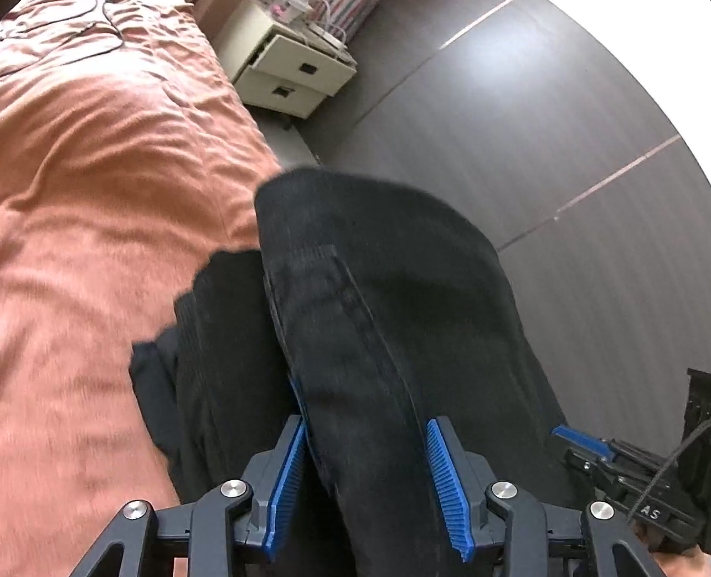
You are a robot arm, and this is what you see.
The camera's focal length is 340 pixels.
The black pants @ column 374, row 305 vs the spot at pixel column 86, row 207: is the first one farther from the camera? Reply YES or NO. NO
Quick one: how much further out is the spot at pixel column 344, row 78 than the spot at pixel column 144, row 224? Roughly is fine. About 0.90 m
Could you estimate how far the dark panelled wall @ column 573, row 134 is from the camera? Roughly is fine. About 0.78 m
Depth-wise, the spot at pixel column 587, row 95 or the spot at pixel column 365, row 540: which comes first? The spot at pixel column 365, row 540
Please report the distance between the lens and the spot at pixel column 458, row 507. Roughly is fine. About 0.07 m
